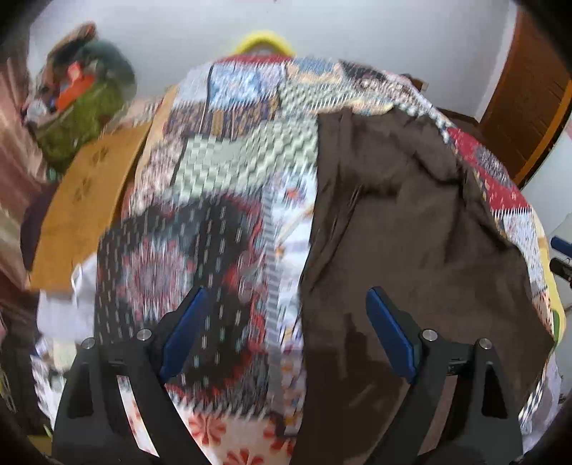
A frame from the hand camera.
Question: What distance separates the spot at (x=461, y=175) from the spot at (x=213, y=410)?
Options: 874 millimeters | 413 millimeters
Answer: 413 millimeters

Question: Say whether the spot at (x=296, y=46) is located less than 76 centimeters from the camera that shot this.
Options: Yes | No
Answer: No

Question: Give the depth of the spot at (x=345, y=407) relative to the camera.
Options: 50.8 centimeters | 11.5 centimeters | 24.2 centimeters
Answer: 11.5 centimeters

